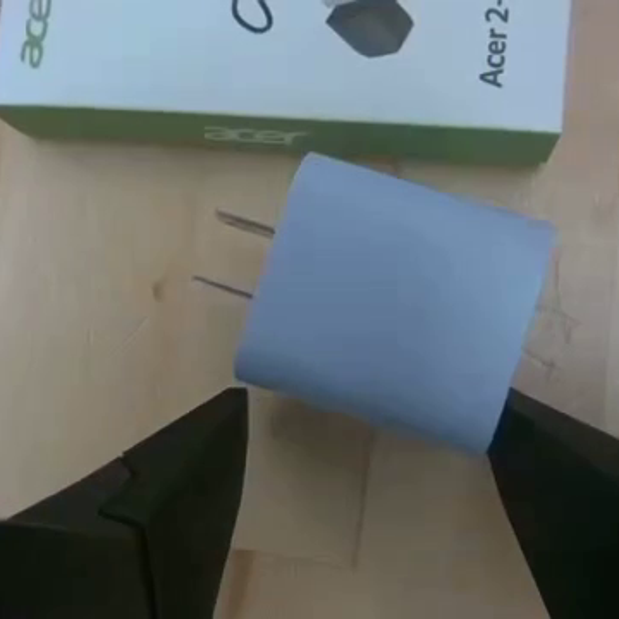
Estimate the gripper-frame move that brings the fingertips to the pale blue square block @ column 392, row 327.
0.1 cm right; 2.3 cm up; 1.7 cm back
